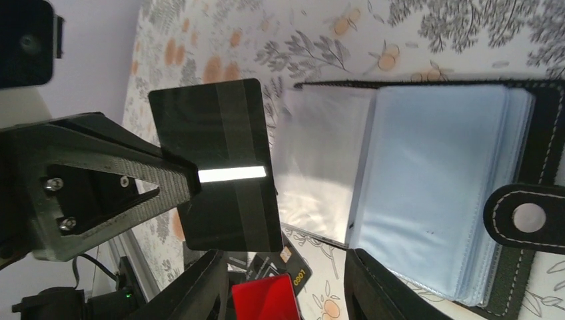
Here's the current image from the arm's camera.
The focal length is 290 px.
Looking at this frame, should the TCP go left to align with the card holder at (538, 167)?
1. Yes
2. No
2
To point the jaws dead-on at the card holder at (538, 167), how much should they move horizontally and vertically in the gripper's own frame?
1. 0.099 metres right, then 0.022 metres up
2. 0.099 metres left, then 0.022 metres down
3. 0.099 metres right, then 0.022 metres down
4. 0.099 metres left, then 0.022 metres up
1
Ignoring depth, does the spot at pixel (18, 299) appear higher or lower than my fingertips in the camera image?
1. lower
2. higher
1
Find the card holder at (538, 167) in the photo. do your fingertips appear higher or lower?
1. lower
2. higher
1
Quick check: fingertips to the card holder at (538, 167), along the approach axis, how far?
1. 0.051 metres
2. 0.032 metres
2
